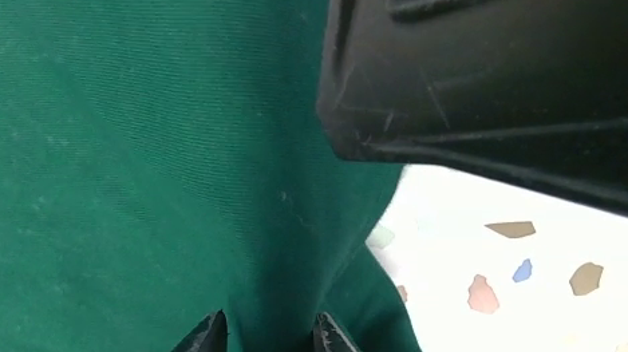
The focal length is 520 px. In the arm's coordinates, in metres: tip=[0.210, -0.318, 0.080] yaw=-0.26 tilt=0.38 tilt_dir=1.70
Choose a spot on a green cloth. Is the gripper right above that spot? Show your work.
Green cloth: pixel (99, 167)
Spot straight below the gripper: (269, 319)
Offset right in the image ≈ -0.058 m
Offset up in the image ≈ 0.032 m
Image right, in the arm's axes = (cos(yaw), sin(yaw)) = (cos(-0.26), sin(-0.26)) = (0.966, -0.257)
Image up, in the arm's axes = (-sin(yaw), cos(yaw)) = (0.257, 0.966)
Move = offset right × image right + offset up × image up = -0.058 × (0.966, -0.257) + 0.032 × (0.257, 0.966) = (-0.048, 0.046) m
New position = tip + move = (0.210, -0.318) + (-0.048, 0.046) = (0.162, -0.272) m
Distance to move = √((-0.048)² + 0.046²) = 0.066 m
Lined up (within 0.02 m)? 0.066 ≥ 0.02, so no
